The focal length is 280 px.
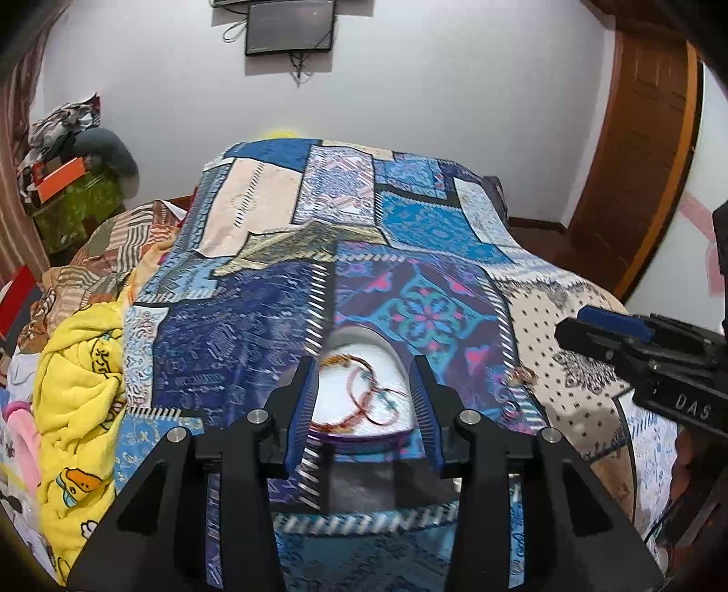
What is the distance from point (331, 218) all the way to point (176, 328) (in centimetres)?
34.9

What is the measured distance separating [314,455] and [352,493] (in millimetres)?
39

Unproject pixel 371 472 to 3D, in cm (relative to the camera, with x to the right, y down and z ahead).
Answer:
(0.5, 12.5, 16.9)

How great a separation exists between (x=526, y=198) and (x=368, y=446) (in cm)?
203.8

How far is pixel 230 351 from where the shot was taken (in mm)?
224

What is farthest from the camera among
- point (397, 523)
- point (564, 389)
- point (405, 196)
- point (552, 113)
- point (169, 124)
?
point (552, 113)

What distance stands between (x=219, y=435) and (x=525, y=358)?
0.303 m

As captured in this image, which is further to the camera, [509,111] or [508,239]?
[509,111]

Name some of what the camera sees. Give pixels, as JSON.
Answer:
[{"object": "wooden door", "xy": [637, 150]}, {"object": "yellow towel", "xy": [78, 401]}]

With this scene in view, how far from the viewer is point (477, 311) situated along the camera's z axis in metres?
0.285

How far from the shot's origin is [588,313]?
0.463ft

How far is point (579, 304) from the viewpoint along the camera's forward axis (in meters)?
0.309

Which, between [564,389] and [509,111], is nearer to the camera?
[564,389]

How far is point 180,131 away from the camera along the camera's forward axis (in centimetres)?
101.9

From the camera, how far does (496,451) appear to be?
0.060m

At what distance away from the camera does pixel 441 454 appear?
0.066 metres

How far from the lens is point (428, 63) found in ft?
3.337

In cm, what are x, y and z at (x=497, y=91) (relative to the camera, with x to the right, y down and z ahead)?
(74.2, -112.9, 113.3)
